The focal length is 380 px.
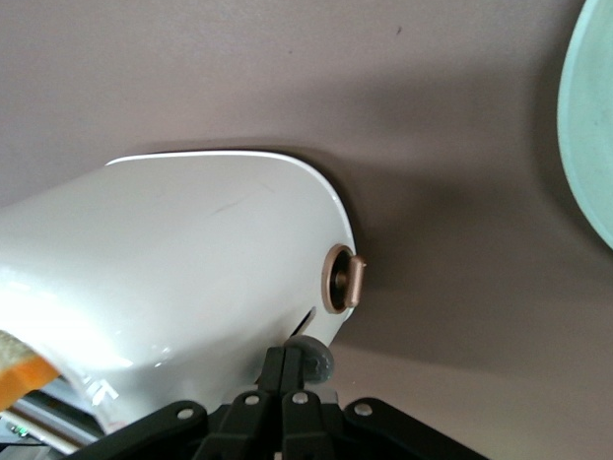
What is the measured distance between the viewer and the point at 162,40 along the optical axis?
0.245 m

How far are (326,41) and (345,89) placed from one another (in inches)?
1.00

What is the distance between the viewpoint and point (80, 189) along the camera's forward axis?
0.182m

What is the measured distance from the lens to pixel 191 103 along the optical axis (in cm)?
25.8

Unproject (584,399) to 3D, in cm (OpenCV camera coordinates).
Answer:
(17.1, 10.4, 22.7)

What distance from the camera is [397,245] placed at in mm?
237

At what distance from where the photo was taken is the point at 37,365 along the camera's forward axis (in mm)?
153

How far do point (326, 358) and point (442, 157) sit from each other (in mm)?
119

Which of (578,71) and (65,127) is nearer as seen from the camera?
(578,71)

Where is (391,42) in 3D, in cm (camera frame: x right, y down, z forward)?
(4.1, -9.1, 18.4)

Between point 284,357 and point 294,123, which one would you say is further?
point 294,123

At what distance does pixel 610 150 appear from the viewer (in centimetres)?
15.4

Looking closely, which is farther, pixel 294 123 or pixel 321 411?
pixel 294 123

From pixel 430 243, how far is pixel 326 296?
0.239 ft

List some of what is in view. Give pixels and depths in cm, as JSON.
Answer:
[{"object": "small grey toaster button", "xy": [317, 357], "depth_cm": 15.4}, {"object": "round bronze dial", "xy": [343, 279], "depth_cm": 21.5}]

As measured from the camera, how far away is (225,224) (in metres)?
0.167

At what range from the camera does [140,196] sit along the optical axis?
173 mm

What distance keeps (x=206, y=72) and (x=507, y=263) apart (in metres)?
0.214
